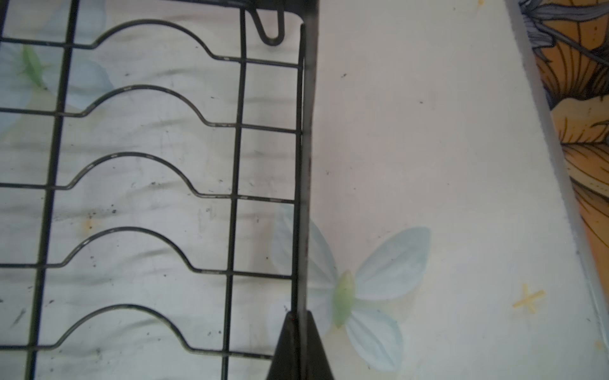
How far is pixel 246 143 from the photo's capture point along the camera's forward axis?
139 millimetres

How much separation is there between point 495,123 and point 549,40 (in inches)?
5.60

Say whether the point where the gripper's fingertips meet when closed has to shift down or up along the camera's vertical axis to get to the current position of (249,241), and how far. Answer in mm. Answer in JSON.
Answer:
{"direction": "up", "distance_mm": 27}

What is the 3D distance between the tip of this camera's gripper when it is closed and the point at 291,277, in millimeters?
39

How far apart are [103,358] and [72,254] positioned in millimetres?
60

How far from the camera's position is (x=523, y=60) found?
158 mm

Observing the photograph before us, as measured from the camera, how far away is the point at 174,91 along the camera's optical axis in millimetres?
140

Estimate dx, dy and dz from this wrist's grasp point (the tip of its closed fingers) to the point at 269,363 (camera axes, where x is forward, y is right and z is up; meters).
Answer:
(0.033, -0.016, -0.040)

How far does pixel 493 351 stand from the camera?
0.447 ft

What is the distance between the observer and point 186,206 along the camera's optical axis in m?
0.13

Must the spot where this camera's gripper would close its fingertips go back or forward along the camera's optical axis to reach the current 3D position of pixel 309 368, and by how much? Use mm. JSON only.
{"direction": "back", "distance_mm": 34}

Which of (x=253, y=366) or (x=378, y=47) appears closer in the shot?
(x=253, y=366)

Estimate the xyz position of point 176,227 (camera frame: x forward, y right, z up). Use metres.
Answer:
(0.132, -0.075, -0.015)

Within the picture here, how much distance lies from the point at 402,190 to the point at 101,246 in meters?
0.19

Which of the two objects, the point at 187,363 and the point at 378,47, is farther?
the point at 378,47

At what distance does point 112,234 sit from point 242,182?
0.08 meters

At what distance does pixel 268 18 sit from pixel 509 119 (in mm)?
183

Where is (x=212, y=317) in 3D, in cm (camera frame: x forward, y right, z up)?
(12.8, -5.2, -6.5)

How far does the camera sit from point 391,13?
0.15 metres

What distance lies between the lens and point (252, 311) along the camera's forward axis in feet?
0.43

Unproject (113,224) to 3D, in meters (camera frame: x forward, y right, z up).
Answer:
(0.130, -0.112, -0.013)

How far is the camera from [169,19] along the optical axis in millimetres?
145

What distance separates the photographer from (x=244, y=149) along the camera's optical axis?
139 millimetres

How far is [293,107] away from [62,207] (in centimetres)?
15.3
